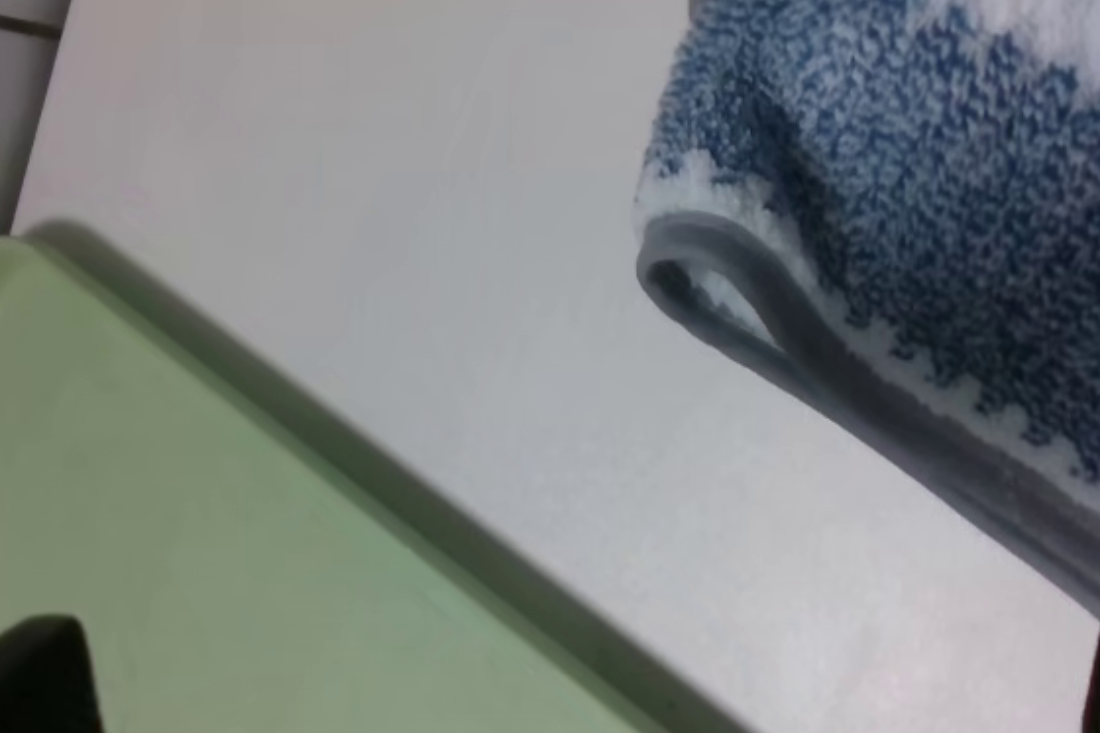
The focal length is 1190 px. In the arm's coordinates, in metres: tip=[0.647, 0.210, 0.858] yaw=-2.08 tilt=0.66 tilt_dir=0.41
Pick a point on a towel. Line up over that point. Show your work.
Towel: pixel (930, 460)
Going straight down, the gripper lands at: (870, 556)
Gap right in the image ≈ 0.018 m
Gap up in the image ≈ 0.019 m
Image right, in the arm's axes = (cos(yaw), sin(yaw)) = (cos(-2.08), sin(-2.08)) = (-0.487, -0.873)
Image up, in the arm's axes = (-sin(yaw), cos(yaw)) = (0.873, -0.487)
Move = gap right * image right + gap up * image up = 0.018 * (-0.487, -0.873) + 0.019 * (0.873, -0.487) = (0.008, -0.025) m
New position = tip + move = (0.647, 0.210) + (0.008, -0.025) = (0.655, 0.185) m
Distance to move = sqrt(0.008^2 + (-0.025)^2) = 0.026 m
Lined up before moving (within 0.02 m)? 0.026 >= 0.02, so no
